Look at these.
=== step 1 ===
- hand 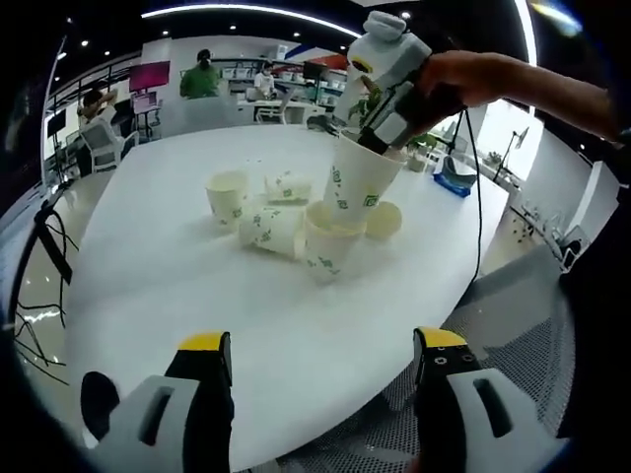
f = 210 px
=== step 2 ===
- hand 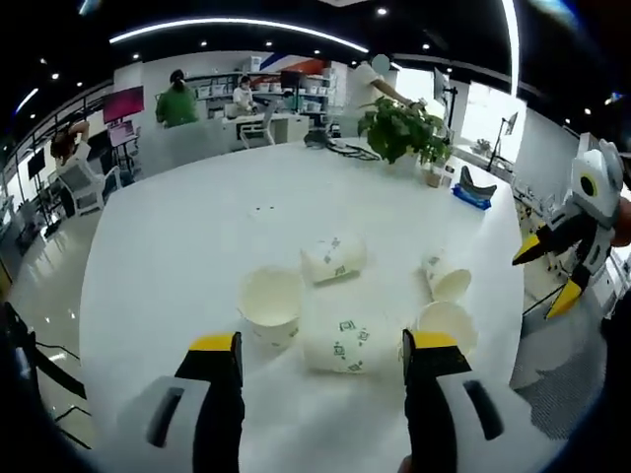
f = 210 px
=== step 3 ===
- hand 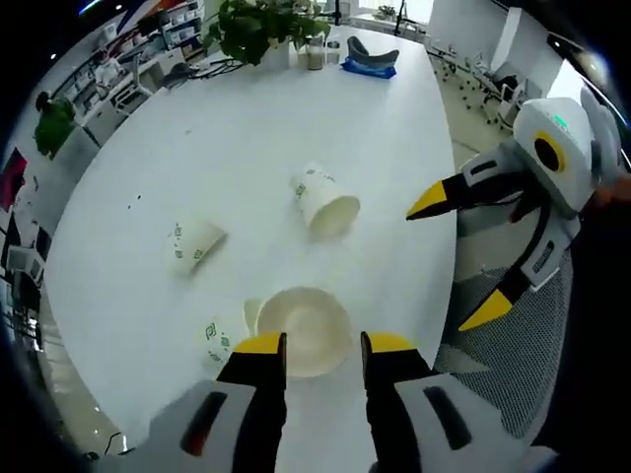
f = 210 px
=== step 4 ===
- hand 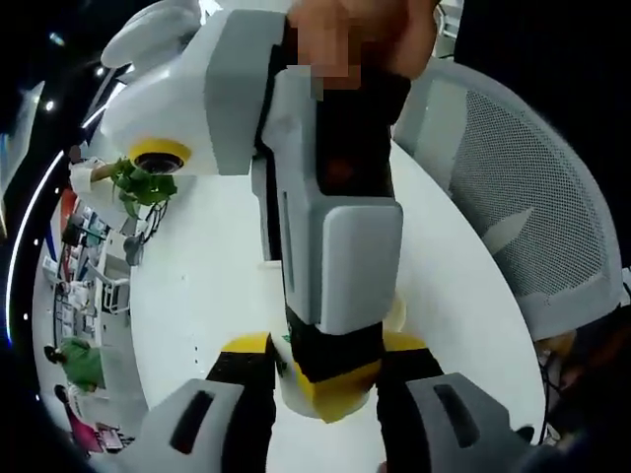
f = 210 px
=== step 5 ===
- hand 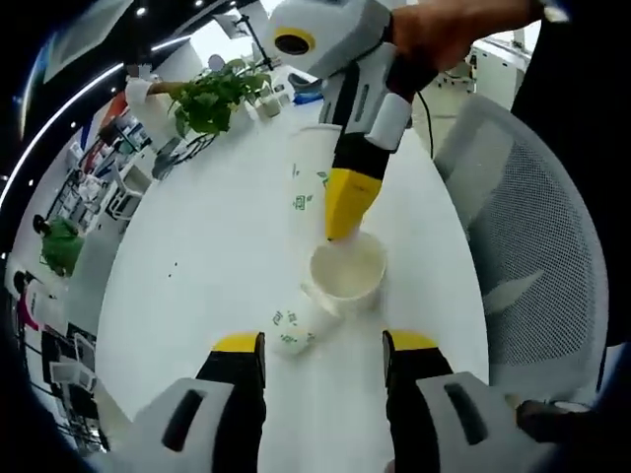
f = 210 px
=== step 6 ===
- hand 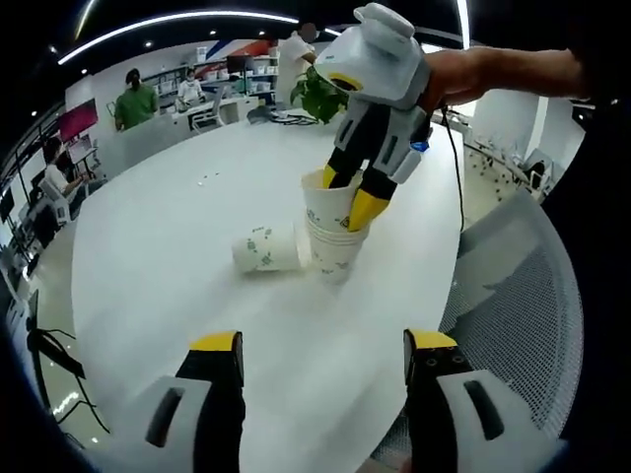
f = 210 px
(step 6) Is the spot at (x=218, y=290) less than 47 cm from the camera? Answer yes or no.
yes
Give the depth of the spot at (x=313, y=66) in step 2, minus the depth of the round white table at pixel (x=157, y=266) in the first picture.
423.5 cm
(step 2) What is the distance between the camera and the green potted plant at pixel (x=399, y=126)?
61.3 cm
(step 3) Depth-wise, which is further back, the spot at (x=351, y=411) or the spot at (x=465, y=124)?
the spot at (x=465, y=124)
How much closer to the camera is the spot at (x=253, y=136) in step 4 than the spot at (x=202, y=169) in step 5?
55.7 cm
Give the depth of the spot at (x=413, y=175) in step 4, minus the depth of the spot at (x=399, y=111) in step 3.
-11.0 cm
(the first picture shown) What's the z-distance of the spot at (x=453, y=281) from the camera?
31.9 cm
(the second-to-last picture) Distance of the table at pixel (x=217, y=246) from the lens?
39.8 cm
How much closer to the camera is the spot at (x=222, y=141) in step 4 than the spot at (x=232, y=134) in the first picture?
75.2 cm
